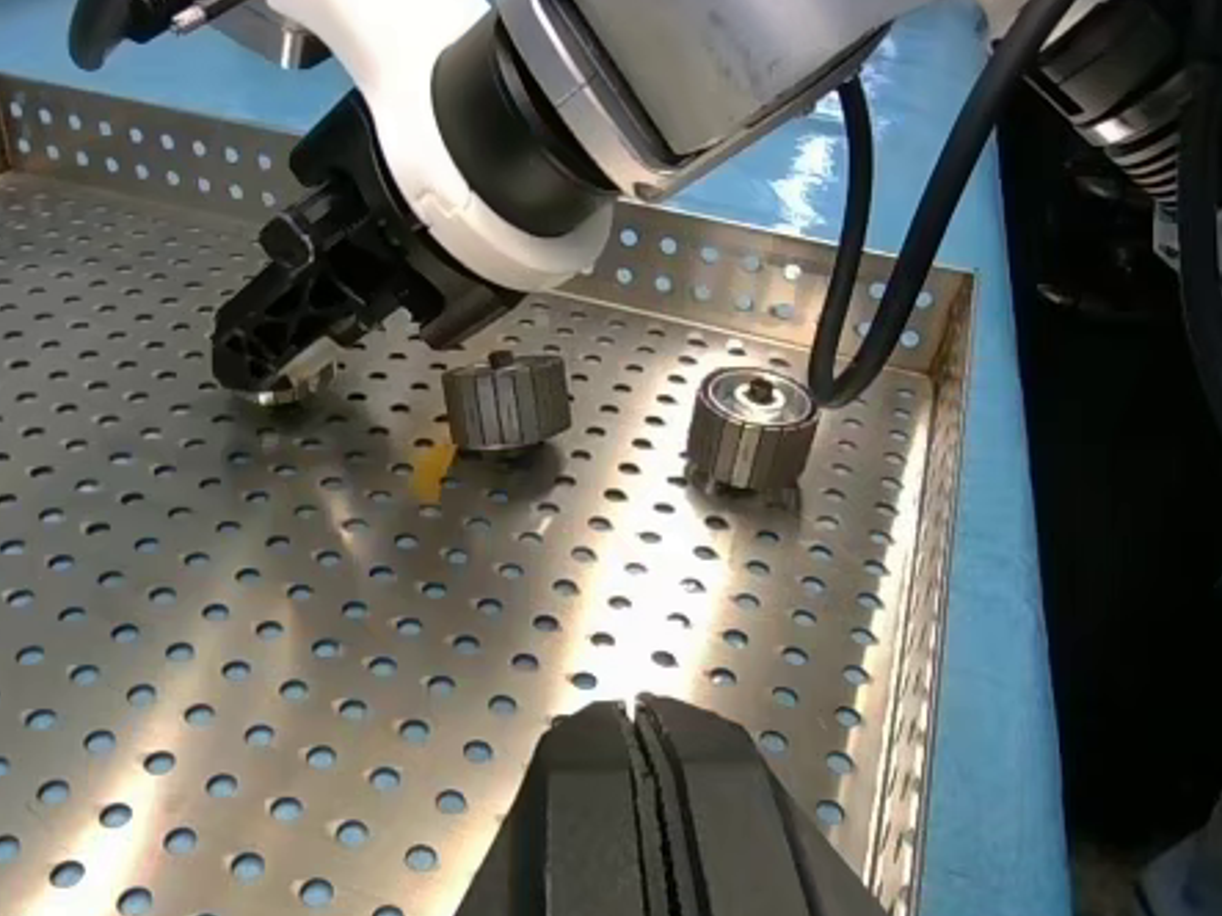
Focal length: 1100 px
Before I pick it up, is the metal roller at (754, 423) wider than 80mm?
Nope.
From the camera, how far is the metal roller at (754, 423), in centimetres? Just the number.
28.9
